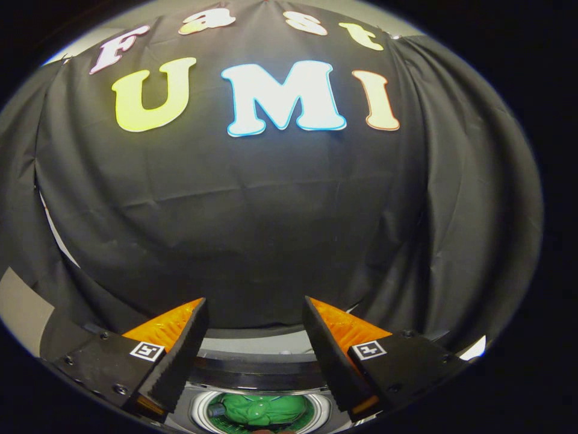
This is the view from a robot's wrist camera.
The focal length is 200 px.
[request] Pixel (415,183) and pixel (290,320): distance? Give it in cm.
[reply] about 96.4 centimetres
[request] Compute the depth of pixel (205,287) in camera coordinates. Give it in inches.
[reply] about 28.4 inches
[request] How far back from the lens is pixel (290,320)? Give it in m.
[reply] about 0.915 metres
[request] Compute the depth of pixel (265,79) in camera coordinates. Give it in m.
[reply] about 0.459 metres
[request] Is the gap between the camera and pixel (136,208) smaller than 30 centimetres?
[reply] nope
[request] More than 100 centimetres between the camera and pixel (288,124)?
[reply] nope
